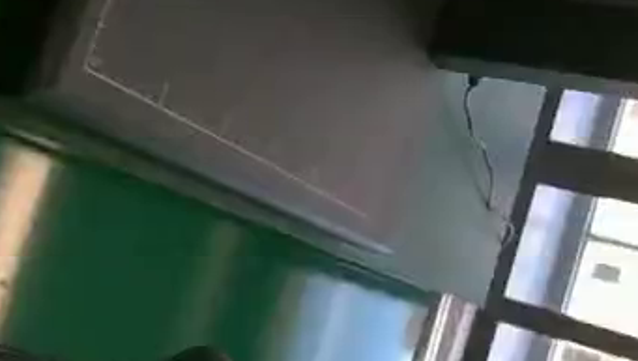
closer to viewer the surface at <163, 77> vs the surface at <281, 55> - The surface at <163, 77>.
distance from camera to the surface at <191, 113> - 38.2 cm.
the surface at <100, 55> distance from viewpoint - 32.8 cm.
